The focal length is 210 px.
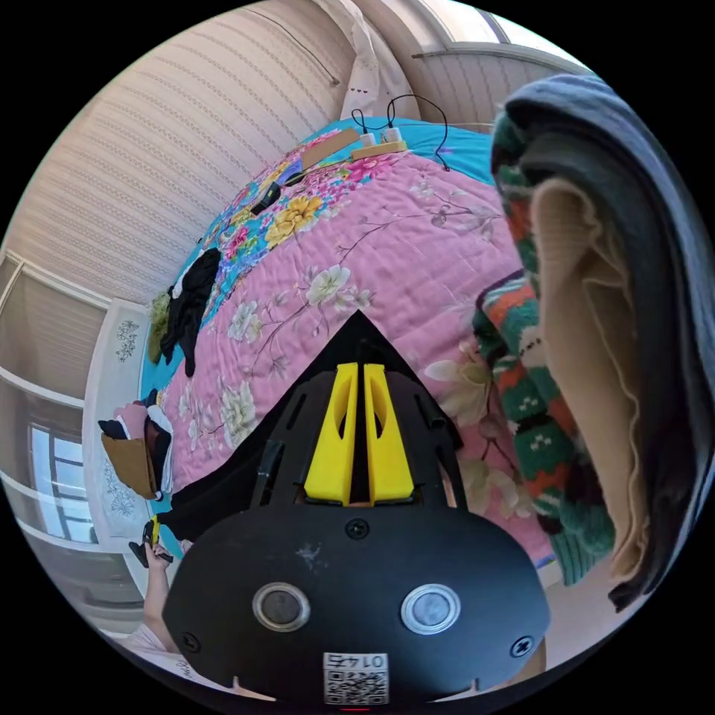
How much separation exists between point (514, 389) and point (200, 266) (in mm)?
1095

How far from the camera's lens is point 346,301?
1.190 ft

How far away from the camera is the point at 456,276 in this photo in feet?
0.937

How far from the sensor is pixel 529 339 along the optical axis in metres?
0.122

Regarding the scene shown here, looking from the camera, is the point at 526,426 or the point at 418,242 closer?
the point at 526,426

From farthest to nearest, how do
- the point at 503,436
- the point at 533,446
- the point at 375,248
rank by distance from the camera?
1. the point at 375,248
2. the point at 503,436
3. the point at 533,446

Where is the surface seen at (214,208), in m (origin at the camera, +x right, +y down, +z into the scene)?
(-1.056, -1.141, 1.036)

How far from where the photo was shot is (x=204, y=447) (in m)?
0.506

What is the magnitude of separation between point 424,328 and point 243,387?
1.367 ft

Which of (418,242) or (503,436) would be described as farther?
(418,242)

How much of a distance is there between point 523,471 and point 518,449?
2.0 centimetres

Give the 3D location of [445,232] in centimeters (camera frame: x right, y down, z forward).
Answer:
(14.9, -23.1, 30.4)

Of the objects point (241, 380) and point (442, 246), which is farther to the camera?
point (241, 380)

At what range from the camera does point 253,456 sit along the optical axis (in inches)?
15.45

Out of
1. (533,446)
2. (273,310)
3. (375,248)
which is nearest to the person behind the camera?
(533,446)

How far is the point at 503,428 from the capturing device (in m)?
0.216

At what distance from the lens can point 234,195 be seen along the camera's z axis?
3.370ft

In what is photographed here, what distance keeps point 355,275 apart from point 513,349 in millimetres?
303

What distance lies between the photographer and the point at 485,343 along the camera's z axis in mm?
228

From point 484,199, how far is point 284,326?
1.586 ft

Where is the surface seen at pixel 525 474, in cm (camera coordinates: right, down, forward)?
(13.4, 8.8, 12.4)

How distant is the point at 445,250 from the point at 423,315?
0.124 m

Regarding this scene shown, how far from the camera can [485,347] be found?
0.229 metres
